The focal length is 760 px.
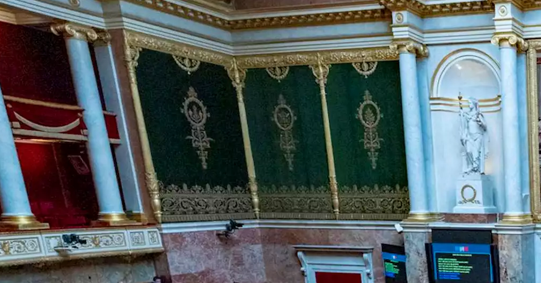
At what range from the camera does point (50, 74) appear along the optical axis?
14207 millimetres

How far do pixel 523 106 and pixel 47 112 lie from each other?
947 cm

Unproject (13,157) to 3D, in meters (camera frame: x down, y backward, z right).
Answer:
(0.26, -12.38, -4.16)

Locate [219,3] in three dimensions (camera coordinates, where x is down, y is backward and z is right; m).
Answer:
(-3.15, -17.40, -1.16)

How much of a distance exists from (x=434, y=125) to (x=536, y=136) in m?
2.15

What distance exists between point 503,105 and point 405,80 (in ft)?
6.75

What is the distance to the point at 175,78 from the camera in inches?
620

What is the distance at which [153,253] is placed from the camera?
47.9 feet

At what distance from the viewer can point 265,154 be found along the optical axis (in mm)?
17802

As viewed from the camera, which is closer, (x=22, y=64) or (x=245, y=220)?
(x=22, y=64)

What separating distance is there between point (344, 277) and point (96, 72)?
23.7ft

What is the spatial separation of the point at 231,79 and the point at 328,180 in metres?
3.21

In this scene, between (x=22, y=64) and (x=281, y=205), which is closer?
(x=22, y=64)

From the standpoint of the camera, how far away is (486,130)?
16.2m

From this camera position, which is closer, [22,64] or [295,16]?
[22,64]

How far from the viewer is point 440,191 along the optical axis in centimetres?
1662

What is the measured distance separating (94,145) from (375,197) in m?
6.37

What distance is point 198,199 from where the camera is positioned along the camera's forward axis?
1592cm

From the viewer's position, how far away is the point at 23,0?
1288 cm

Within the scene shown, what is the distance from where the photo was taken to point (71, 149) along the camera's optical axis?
48.6ft

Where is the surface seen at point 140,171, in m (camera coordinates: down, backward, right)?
(0.59, -14.86, -2.52)
